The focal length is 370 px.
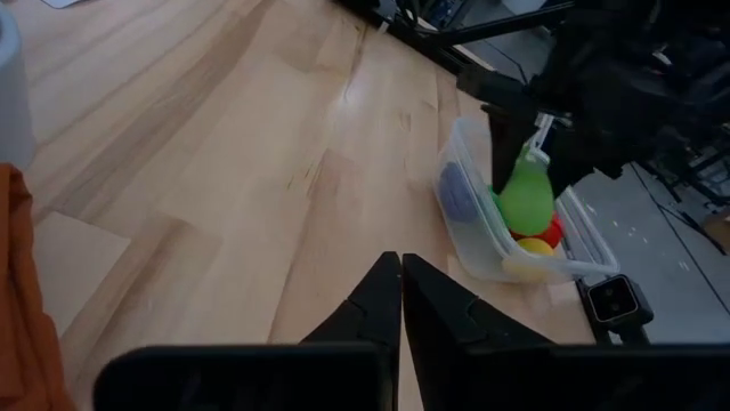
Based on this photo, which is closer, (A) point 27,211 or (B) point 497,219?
(A) point 27,211

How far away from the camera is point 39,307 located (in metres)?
0.152

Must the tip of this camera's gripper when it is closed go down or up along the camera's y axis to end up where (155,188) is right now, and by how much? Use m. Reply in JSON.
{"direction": "up", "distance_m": 0.032}

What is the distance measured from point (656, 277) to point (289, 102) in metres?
3.498

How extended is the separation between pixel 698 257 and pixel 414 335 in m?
5.019

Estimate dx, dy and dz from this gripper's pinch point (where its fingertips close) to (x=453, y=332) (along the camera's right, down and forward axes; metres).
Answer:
(0.004, 0.002, -0.048)

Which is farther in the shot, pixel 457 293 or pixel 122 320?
pixel 122 320

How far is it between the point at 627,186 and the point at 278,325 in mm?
4771

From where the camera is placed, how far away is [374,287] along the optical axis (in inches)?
3.20

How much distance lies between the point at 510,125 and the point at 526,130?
1.3 cm

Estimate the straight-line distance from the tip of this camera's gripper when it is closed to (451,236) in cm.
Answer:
27.0

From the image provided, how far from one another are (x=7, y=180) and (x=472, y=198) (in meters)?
0.299

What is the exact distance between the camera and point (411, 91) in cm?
53.5

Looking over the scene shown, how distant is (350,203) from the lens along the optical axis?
32.5cm

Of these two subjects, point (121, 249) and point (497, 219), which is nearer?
point (121, 249)

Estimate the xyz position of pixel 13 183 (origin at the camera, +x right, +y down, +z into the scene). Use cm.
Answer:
(-15.6, -1.1, 16.1)

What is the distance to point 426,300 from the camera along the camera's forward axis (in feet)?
0.248

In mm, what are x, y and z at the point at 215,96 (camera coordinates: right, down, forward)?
(-133, -98, 319)

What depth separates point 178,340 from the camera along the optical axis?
0.193m

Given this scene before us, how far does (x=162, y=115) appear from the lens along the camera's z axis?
27.7 cm

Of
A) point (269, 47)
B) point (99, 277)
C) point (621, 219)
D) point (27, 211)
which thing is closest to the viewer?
point (27, 211)

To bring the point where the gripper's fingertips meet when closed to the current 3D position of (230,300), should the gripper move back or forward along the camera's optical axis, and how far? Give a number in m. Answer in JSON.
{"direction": "forward", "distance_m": 0.110}

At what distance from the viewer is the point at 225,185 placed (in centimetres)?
26.8

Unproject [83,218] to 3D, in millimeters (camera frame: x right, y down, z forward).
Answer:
(-159, 5, 205)

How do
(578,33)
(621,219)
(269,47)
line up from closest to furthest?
(578,33)
(269,47)
(621,219)

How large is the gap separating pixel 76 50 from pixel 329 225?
229 millimetres

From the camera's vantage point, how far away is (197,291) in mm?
213
